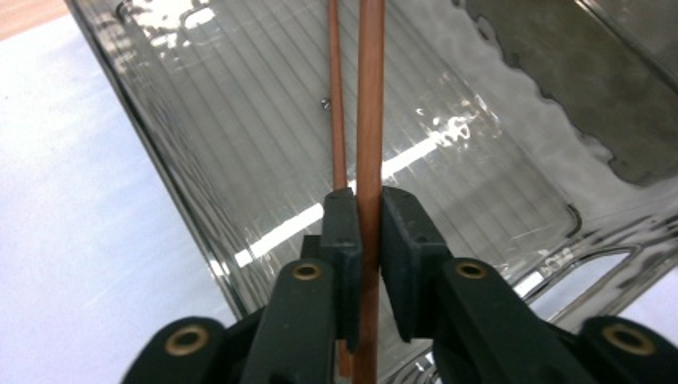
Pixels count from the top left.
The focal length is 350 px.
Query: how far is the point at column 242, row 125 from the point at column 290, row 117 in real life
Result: About 2.6cm.
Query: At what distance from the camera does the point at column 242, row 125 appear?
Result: About 18.7cm.
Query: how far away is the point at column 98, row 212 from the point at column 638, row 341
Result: About 20.4cm.
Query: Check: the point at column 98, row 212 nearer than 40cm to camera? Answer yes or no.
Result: Yes.
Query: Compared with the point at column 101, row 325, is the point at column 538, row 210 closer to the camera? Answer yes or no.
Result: No.
